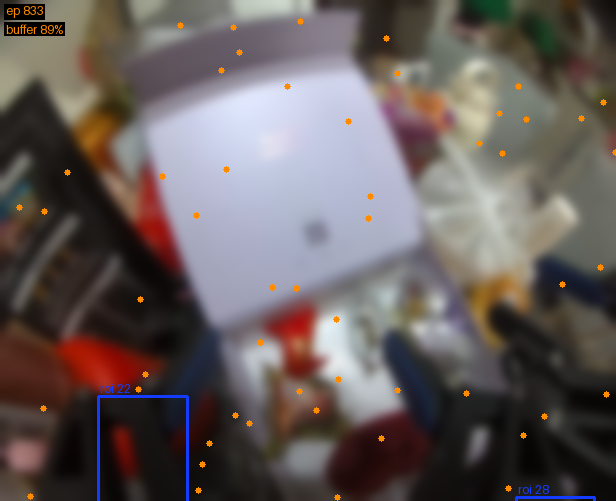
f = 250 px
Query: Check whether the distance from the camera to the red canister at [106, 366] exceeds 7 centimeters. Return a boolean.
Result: true
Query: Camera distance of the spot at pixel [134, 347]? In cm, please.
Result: It's roughly 18.1 centimeters from the lens.
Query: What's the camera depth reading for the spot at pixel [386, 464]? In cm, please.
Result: The camera is 14.7 centimeters from the spot at pixel [386, 464].
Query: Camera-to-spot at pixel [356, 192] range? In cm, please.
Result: 21.9 centimeters from the camera.
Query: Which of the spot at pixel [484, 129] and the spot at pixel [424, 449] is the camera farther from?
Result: Looks like the spot at pixel [484, 129].
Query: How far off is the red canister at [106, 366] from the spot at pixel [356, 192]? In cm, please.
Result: My estimate is 23.0 centimeters.
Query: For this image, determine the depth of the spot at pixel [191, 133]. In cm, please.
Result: It's roughly 18.5 centimeters from the lens.
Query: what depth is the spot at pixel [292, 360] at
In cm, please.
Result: Maybe 20.9 centimeters.
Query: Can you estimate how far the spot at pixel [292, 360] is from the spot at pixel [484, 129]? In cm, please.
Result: Looks like 45.4 centimeters.
